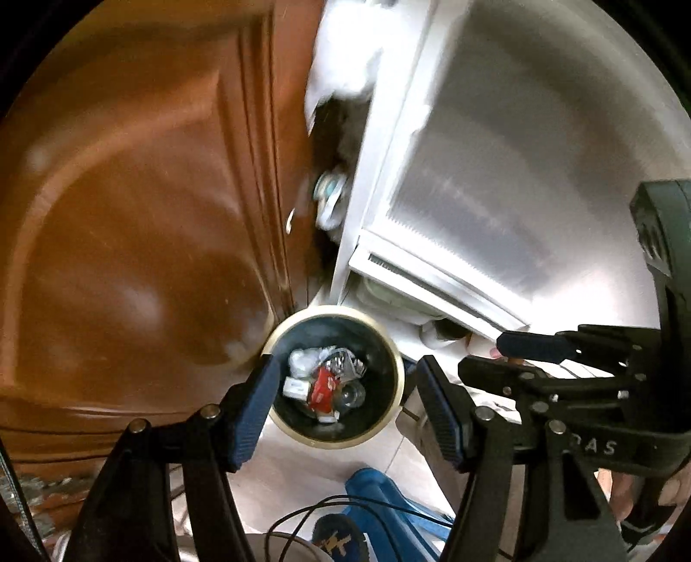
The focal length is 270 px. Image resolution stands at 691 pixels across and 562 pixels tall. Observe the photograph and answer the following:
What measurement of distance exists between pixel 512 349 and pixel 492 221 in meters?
0.12

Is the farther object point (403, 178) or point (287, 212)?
point (287, 212)

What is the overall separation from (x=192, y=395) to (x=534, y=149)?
0.39 m

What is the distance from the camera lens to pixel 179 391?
216 mm

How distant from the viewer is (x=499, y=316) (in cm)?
29.0

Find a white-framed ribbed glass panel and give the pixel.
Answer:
[496, 172]

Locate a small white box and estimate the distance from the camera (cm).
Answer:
(295, 387), 51.0 cm

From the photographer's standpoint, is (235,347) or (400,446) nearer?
(235,347)

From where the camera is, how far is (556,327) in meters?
0.25

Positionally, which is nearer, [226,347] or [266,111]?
[266,111]

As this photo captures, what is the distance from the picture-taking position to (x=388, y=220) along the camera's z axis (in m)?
0.28

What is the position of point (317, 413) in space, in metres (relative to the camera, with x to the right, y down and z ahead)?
(-0.057, 0.263, 0.536)

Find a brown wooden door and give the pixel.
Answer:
(130, 217)

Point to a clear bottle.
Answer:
[353,393]

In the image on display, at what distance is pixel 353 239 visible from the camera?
1.031 feet

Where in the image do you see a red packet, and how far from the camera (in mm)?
(324,387), 535 mm

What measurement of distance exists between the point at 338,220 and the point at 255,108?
8.08 inches

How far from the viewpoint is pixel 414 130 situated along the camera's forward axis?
171mm

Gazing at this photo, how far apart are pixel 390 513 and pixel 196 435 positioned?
0.51 meters

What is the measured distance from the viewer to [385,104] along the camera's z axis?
0.15 meters

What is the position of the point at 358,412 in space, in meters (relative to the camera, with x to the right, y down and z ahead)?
(0.030, 0.251, 0.517)

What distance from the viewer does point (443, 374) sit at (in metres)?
0.10
